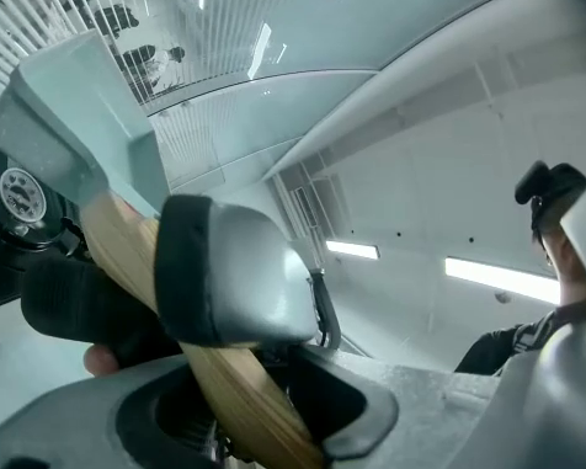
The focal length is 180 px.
| pixel 252,196 depth value | 3.8 metres |
| more distant: pixel 305,131 or pixel 373,188 | pixel 373,188 |
| lens-to-pixel 355,127 distance | 2.4 metres |
| pixel 345,251 observed depth | 3.1 metres |
| pixel 411,291 to pixel 355,127 dist | 2.6 metres |
